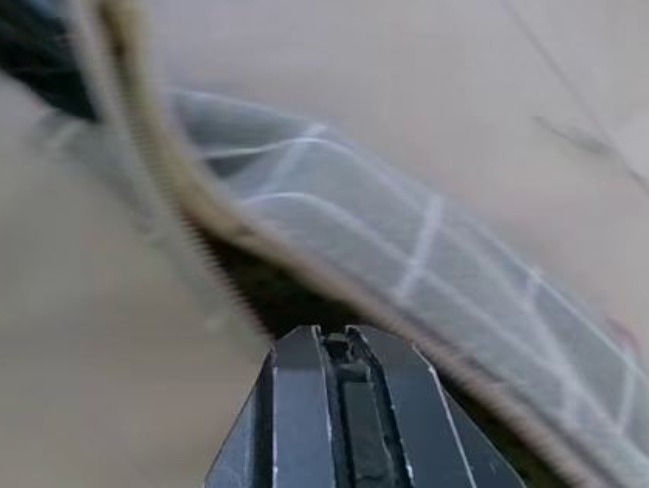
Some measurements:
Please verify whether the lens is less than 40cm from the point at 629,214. yes
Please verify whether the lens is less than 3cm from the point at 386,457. no
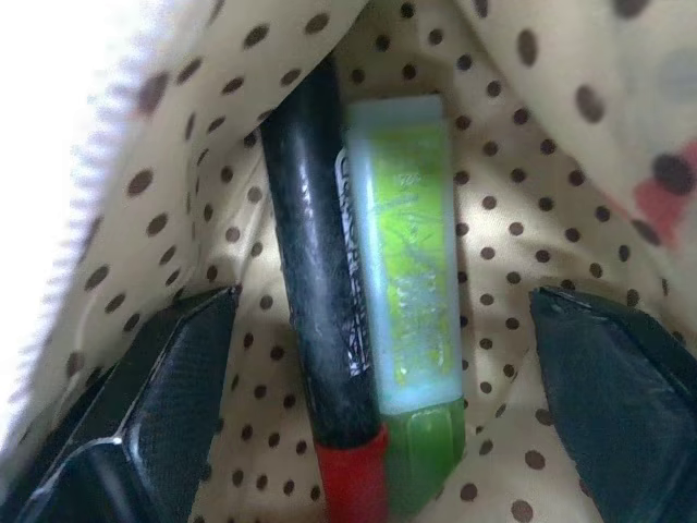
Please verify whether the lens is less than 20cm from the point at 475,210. yes
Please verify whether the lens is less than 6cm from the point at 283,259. no
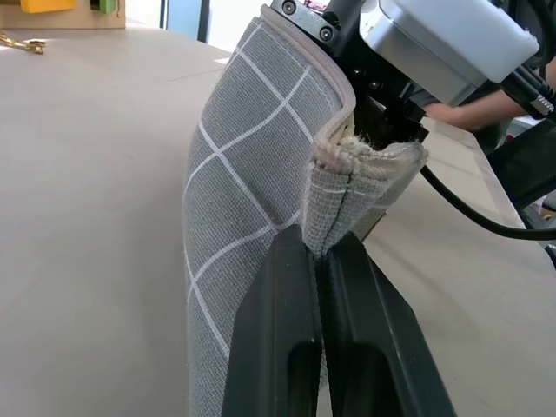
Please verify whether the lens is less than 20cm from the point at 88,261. yes
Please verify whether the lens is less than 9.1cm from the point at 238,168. no
